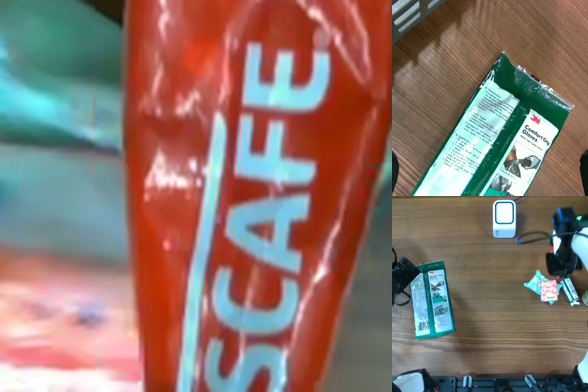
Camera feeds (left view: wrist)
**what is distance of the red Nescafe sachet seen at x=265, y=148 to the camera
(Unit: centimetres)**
The camera is 6.4 cm from the red Nescafe sachet seen at x=265, y=148.

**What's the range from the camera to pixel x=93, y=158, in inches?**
5.6 in or so.

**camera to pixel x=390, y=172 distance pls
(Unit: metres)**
Close to 0.191 m.

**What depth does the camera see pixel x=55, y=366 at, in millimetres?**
Around 145 mm.

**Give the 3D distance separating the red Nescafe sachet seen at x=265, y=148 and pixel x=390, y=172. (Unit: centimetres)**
Approximately 13.3 cm.

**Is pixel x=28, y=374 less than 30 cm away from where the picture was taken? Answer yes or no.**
Yes.

